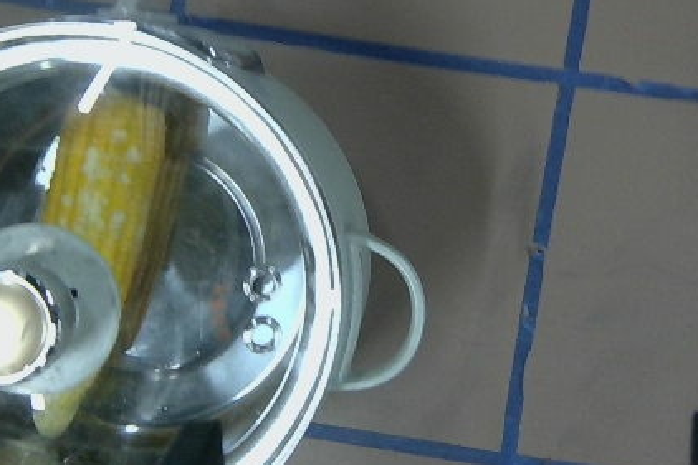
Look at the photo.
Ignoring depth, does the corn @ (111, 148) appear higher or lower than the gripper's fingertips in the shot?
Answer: higher
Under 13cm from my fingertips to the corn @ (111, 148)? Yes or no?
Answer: no
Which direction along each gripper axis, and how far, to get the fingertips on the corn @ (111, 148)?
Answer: left: 15.3cm, up: 3.7cm and forward: 22.6cm
